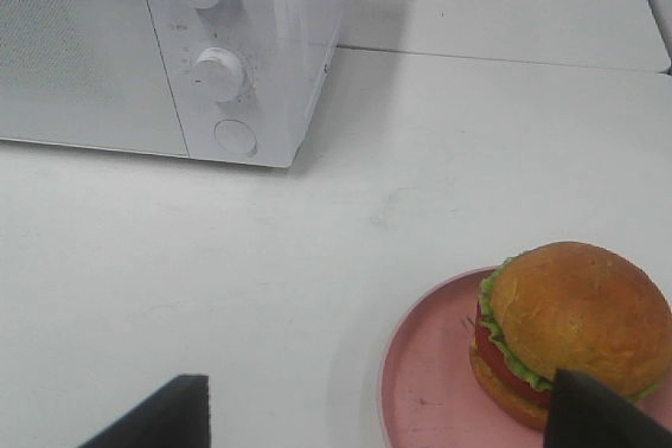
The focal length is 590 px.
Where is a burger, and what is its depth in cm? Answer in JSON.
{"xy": [574, 327], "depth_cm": 32.3}
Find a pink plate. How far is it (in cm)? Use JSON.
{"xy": [439, 439], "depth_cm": 37.6}
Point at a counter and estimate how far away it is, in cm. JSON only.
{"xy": [238, 298], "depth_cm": 45.1}
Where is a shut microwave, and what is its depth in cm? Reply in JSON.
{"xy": [238, 107], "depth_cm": 48.3}
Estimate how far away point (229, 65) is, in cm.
44.2
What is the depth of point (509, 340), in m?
0.347
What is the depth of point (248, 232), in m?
0.495
